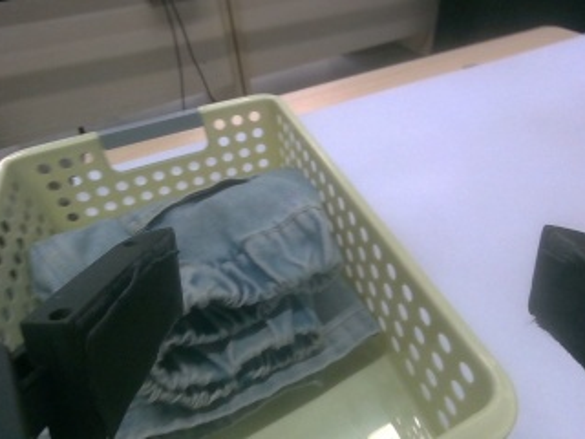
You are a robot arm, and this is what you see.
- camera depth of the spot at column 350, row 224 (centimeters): 24.0
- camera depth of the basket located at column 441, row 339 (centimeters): 17.6
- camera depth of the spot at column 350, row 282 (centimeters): 26.5
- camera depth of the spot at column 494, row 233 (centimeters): 30.9
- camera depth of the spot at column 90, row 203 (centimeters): 33.2
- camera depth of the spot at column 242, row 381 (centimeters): 20.7
